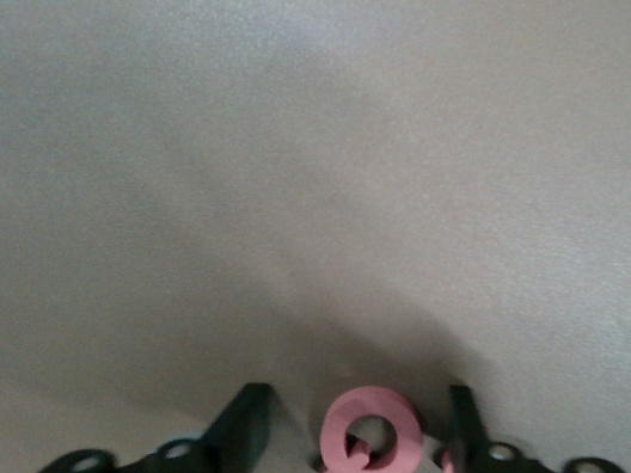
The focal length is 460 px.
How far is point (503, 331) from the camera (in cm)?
14.7
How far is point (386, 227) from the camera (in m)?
0.143
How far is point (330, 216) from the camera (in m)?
0.142
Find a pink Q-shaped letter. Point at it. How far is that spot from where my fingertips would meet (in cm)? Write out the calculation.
Where the fingertips would meet: at (357, 419), depth ≈ 16.4 cm
Pink Q-shaped letter: at (349, 468), depth ≈ 14.6 cm
Ahead = object depth − fingertip depth = 14.6 − 16.4 = -1.8 cm
Right of the fingertips ≈ -0.1 cm
Down from the fingertips ≈ 0.9 cm
Straight-line distance = √(ahead² + right² + down²) = √((-1.8)² + (-0.1)² + 0.9²) = 2.0 cm
